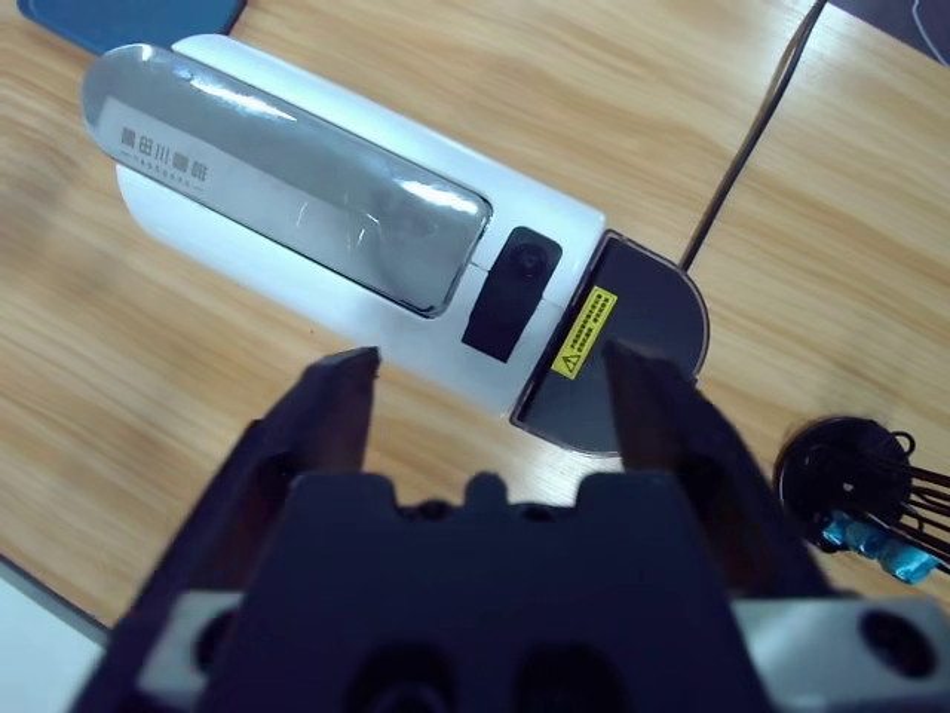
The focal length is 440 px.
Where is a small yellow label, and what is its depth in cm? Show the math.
Position in the image: (601, 300)
Opposite edges: (561, 375), (606, 289)
Span in the image = √((606 - 561)² + (375 - 289)²) = 97 px
Physical span ≈ 4.6 cm
Distance from the camera = focal length × physical span / span in the image = 440 × 4.6 / 97 = 20.9 cm
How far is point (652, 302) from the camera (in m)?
0.210
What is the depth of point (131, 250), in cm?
40.2
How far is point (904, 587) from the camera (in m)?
0.367
